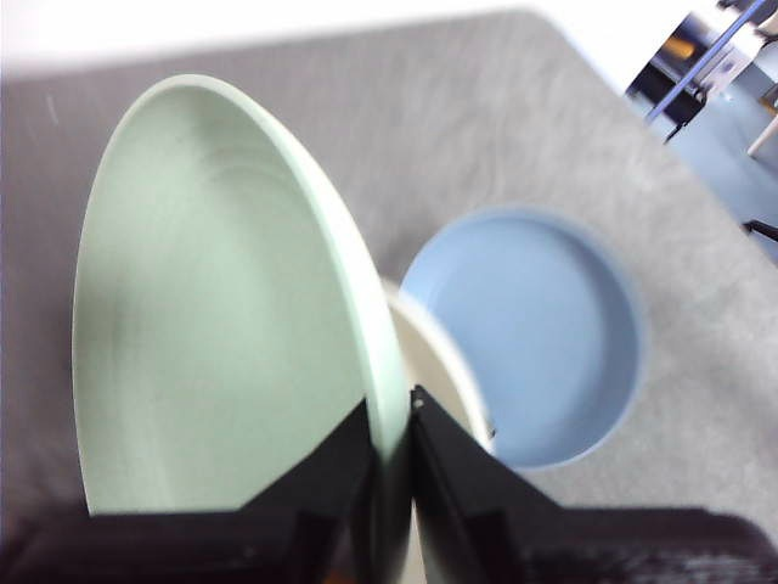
Moving sideways, through which edge could the green plate near column 234, row 331 leave the frame only after the longer trip: right or left?
right

Measured horizontally, which side edge of the photo is a shorter distance from the green plate near column 234, row 331: left or right?
left

Suppose the picture is rotated 270 degrees clockwise. Is the blue plate near column 536, row 304 then in the bottom or top half?
top

